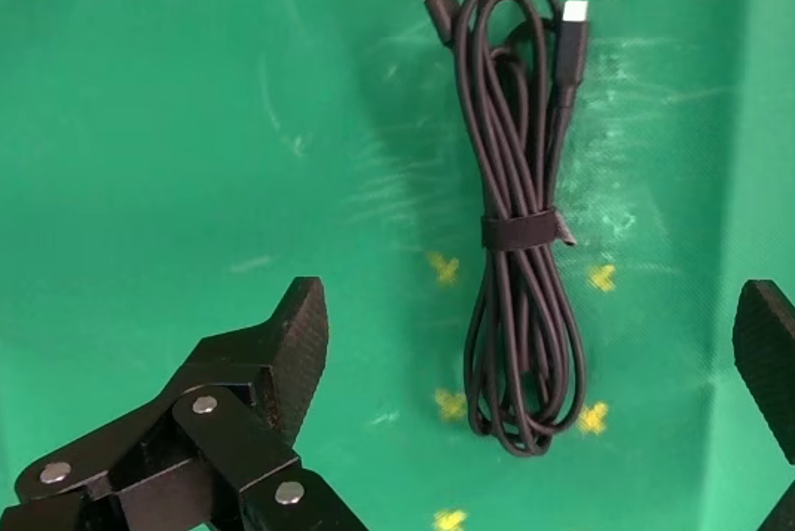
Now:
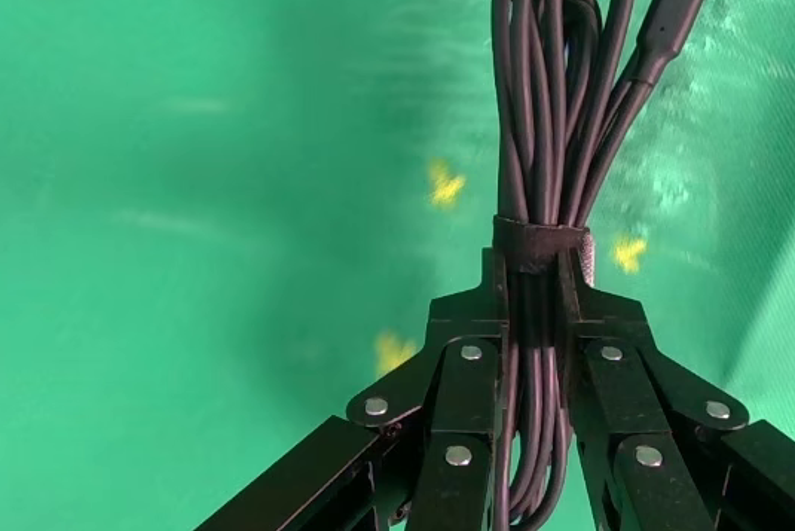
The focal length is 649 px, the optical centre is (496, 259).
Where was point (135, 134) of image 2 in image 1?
[212, 297]
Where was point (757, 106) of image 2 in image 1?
[666, 133]
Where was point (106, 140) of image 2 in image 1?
[193, 307]
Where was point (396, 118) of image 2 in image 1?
[390, 229]
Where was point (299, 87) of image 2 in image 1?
[313, 227]
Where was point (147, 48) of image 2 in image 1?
[200, 233]
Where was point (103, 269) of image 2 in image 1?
hidden
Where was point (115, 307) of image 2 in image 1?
hidden
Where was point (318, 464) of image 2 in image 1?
on the gripper
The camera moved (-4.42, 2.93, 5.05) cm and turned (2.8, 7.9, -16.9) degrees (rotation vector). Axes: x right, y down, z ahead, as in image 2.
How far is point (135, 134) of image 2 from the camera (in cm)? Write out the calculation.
Match in image 1: (212, 297)
Lens distortion: small
With the camera's turn undone = (212, 297) rotated by (-2.8, -7.9, 16.9) degrees = (95, 228)
Shift in y = 228 − 134 = 94 px
Pixels from centre = 228 − 259 = -31 px
Depth = (focal length × move down − pixels from centre × move ahead) ÷ shift = (649 × 2.93 − (-31) × 5.05) ÷ 94 = (1901.57 − (-156.55)) ÷ 94 = 2058.12 ÷ 94 = 21.9 cm
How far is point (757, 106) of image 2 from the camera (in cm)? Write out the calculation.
Match in image 1: (666, 133)
Lens distortion: small
With the camera's turn undone = (666, 133) rotated by (-2.8, -7.9, 16.9) degrees = (597, 208)
Shift in x = 597 − 757 = -160 px
Pixels from centre = 597 − 496 = 101 px
Depth = (focal length × move right − pixels from centre × move ahead) ÷ shift = (649 × (-4.42) − 101 × 5.05) ÷ (-160) = (-2868.58 − 510.05) ÷ (-160) = -3378.63 ÷ (-160) = 21.1 cm
